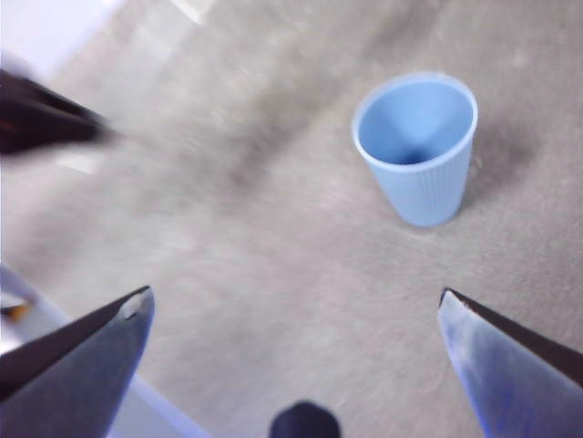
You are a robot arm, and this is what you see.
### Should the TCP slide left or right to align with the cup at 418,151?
Right

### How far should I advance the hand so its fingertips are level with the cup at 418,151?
About 230 mm

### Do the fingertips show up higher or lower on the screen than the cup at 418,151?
Lower

